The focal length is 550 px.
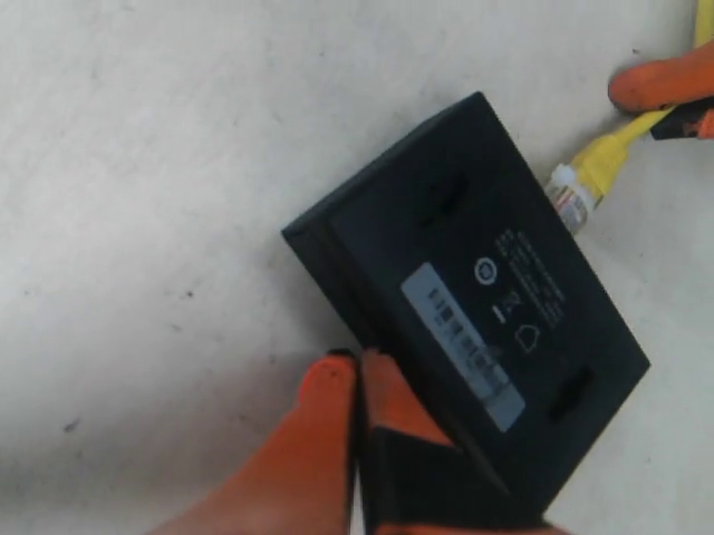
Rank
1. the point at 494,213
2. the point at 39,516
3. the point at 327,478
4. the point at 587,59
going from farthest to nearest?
the point at 587,59, the point at 494,213, the point at 39,516, the point at 327,478

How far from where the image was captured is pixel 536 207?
0.125 m

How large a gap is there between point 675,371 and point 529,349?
3.42 inches

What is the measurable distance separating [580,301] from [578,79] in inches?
3.13

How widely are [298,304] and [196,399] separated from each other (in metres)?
0.029

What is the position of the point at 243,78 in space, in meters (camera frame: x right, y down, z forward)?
(-0.025, -0.037, 0.124)

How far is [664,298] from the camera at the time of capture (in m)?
0.177

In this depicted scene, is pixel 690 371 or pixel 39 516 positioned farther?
pixel 690 371

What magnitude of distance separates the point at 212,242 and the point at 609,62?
0.461 ft

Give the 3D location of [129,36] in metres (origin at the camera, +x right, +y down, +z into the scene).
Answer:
(-0.047, -0.043, 0.114)

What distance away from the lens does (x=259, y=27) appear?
127 mm

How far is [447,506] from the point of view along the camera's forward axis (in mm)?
65

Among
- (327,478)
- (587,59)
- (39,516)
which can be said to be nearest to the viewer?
(327,478)

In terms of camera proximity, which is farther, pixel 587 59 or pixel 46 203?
pixel 587 59

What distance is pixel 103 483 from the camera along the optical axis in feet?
0.337

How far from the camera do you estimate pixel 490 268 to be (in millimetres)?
117

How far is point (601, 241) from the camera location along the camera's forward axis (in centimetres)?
16.7

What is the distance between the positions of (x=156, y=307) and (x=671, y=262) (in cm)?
15.9

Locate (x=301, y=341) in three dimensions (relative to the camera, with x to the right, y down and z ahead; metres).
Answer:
(-0.012, 0.022, 0.123)

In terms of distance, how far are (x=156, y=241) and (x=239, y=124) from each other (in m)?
0.032

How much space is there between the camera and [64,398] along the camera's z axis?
0.333 ft

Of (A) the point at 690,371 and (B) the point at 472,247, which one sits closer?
(B) the point at 472,247

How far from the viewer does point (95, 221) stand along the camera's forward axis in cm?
10.7
